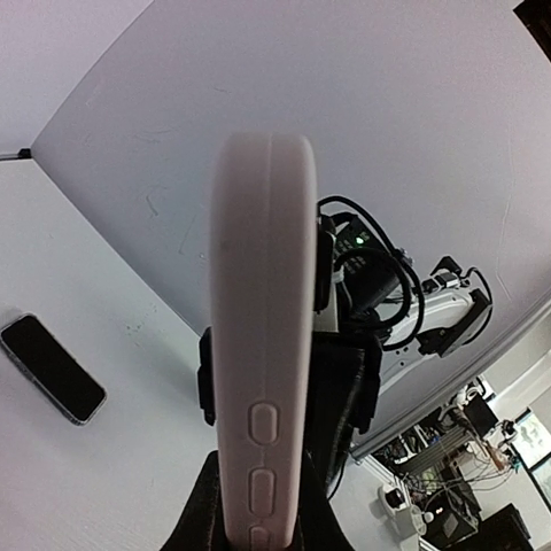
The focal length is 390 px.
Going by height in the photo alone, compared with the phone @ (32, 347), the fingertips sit lower.
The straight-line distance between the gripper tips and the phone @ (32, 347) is 0.43 meters.
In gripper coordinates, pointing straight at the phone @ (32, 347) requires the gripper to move down.
